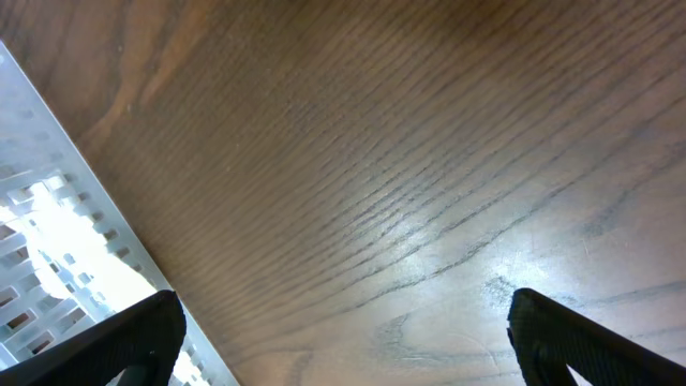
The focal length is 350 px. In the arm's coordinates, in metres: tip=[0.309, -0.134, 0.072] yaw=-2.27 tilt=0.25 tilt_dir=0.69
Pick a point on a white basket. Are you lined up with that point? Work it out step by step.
White basket: at (79, 271)
Going straight down, the gripper lands at: (383, 199)
Error right in the picture: about -0.167 m
Error up in the picture: about -0.049 m
Picture right, in the arm's axes = (cos(yaw), sin(yaw)) = (cos(-2.27), sin(-2.27)) = (-0.644, -0.765)
Picture up, in the arm's axes = (-sin(yaw), cos(yaw)) = (0.765, -0.644)
Move = error right * picture right + error up * picture up = -0.167 * (-0.644, -0.765) + (-0.049) * (0.765, -0.644) = (0.070, 0.159) m
New position = tip + move = (0.309, -0.134) + (0.070, 0.159) = (0.379, 0.025) m
Distance to move = sqrt(0.070^2 + 0.159^2) = 0.174 m
Lined up (within 0.02 m)? 0.174 >= 0.02, so no
